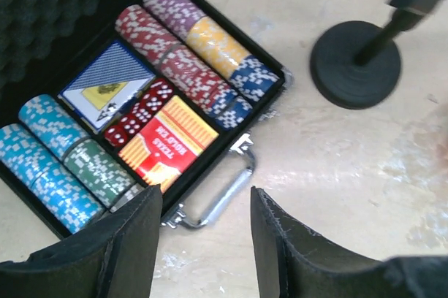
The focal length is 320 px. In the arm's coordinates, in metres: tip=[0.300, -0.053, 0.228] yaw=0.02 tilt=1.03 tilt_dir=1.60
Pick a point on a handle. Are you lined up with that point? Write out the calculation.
Handle: at (227, 188)
Where the gripper would land, going straight down: (216, 197)
Offset right in the image ≈ 0.012 m
Offset up in the image ≈ 0.010 m
Image right, in the arm's axes = (cos(yaw), sin(yaw)) = (cos(0.02), sin(0.02)) = (1.000, 0.020)
Image up, in the arm's axes = (-sin(yaw), cos(yaw)) = (-0.020, 1.000)
Move = offset right · image right + offset up · image up = 0.012 · (1.000, 0.020) + 0.010 · (-0.020, 1.000) = (0.012, 0.010) m
New position = tip + move = (0.300, -0.053) + (0.012, 0.010) = (0.312, -0.043) m
Distance to move = √(0.012² + 0.010²) = 0.016 m
Lined up (within 0.02 m)? 0.016 < 0.02, so yes
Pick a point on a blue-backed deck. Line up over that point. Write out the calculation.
Blue-backed deck: at (104, 87)
Where the gripper would land, going straight down: (216, 197)
Offset right in the image ≈ -0.126 m
Offset up in the image ≈ 0.121 m
Image right, in the arm's axes = (cos(yaw), sin(yaw)) = (cos(0.02), sin(0.02)) = (1.000, 0.020)
Image up, in the arm's axes = (-sin(yaw), cos(yaw)) = (-0.020, 1.000)
Move = offset right · image right + offset up · image up = -0.126 · (1.000, 0.020) + 0.121 · (-0.020, 1.000) = (-0.128, 0.118) m
New position = tip + move = (0.300, -0.053) + (-0.128, 0.118) = (0.172, 0.065) m
Distance to move = √((-0.128)² + 0.118²) = 0.174 m
Lined up to begin with (within 0.02 m)? 0.174 ≥ 0.02, so no
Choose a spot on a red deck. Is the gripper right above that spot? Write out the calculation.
Red deck: at (167, 146)
Where the gripper would land, going straight down: (216, 197)
Offset right in the image ≈ -0.053 m
Offset up in the image ≈ 0.054 m
Image right, in the arm's axes = (cos(yaw), sin(yaw)) = (cos(0.02), sin(0.02)) = (1.000, 0.020)
Image up, in the arm's axes = (-sin(yaw), cos(yaw)) = (-0.020, 1.000)
Move = offset right · image right + offset up · image up = -0.053 · (1.000, 0.020) + 0.054 · (-0.020, 1.000) = (-0.054, 0.053) m
New position = tip + move = (0.300, -0.053) + (-0.054, 0.053) = (0.246, 0.000) m
Distance to move = √((-0.054)² + 0.053²) = 0.076 m
Lined up (within 0.02 m)? 0.076 ≥ 0.02, so no
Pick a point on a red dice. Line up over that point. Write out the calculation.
Red dice: at (141, 112)
Where the gripper would land, going straight down: (216, 197)
Offset right in the image ≈ -0.082 m
Offset up in the image ≈ 0.091 m
Image right, in the arm's axes = (cos(yaw), sin(yaw)) = (cos(0.02), sin(0.02)) = (1.000, 0.020)
Image up, in the arm's axes = (-sin(yaw), cos(yaw)) = (-0.020, 1.000)
Move = offset right · image right + offset up · image up = -0.082 · (1.000, 0.020) + 0.091 · (-0.020, 1.000) = (-0.084, 0.089) m
New position = tip + move = (0.300, -0.053) + (-0.084, 0.089) = (0.216, 0.036) m
Distance to move = √((-0.084)² + 0.089²) = 0.122 m
Lined up to begin with (within 0.02 m)? 0.122 ≥ 0.02, so no
